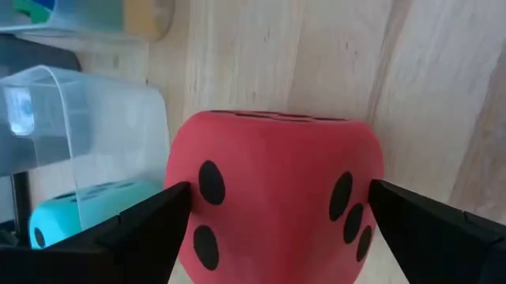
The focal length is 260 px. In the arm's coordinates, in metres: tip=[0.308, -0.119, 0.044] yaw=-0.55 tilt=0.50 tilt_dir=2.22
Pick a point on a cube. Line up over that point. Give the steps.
Cube: at (277, 198)
Spot straight below the gripper: (278, 189)
Gap right in the picture ≈ 0.010 m
Gap up in the picture ≈ 0.006 m (measured parallel to the ground, though from here the point appears below the landing spot)
Picture right, in the arm's axes = (cos(yaw), sin(yaw)) = (cos(-0.55), sin(-0.55)) = (0.853, -0.523)
Picture up, in the arm's axes = (-sin(yaw), cos(yaw)) = (0.523, 0.853)
Move = gap right * picture right + gap up * picture up = 0.010 * (0.853, -0.523) + 0.006 * (0.523, 0.853) = (0.012, 0.000) m
Target = tip + move = (0.308, -0.119) + (0.012, 0.000) = (0.320, -0.119) m
Distance to move = sqrt(0.012^2 + 0.000^2) = 0.012 m
Lined up to begin with (within 0.02 m)? 0.012 < 0.02, so yes
